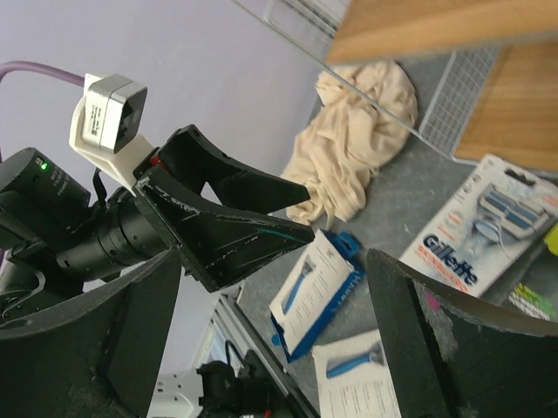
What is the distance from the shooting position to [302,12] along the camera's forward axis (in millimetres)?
781

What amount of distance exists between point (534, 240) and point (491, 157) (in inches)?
4.35

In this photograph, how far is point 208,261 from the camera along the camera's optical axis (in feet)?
0.804

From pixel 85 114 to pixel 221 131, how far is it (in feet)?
1.895

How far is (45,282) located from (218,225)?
159mm

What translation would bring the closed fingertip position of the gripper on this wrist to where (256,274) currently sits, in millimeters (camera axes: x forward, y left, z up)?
(637, 46, -129)

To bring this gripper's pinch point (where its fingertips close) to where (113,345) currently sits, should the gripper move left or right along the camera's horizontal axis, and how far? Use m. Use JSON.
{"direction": "left", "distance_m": 0.041}

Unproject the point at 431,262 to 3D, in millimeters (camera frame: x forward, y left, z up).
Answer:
(421, -191, -66)

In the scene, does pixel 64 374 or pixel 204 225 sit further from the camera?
pixel 204 225

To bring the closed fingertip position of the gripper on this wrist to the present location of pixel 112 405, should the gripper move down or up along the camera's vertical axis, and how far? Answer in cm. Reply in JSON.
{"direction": "down", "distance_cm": 3.1}

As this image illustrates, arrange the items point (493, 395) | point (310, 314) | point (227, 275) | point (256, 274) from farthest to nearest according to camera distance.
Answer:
1. point (256, 274)
2. point (310, 314)
3. point (227, 275)
4. point (493, 395)

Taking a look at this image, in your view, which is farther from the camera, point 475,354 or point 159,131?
point 159,131

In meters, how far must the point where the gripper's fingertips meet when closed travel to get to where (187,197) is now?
0.099

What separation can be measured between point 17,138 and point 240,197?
0.544m

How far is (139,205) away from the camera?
0.744 ft

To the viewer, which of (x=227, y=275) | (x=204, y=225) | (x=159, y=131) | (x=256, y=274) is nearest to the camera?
(x=204, y=225)

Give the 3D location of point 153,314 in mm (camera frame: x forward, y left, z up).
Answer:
(118, 43, -37)

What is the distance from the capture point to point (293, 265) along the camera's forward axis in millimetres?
683

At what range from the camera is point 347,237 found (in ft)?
1.851

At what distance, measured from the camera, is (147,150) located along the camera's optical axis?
26.4 centimetres

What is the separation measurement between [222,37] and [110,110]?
59.8 centimetres

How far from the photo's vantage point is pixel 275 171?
34.41 inches

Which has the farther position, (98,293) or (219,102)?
(219,102)

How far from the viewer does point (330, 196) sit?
1.946 ft

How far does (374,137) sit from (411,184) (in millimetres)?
90

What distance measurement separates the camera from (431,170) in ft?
1.588

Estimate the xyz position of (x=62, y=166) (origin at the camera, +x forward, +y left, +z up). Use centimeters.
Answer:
(65.4, 41.7, 8.3)
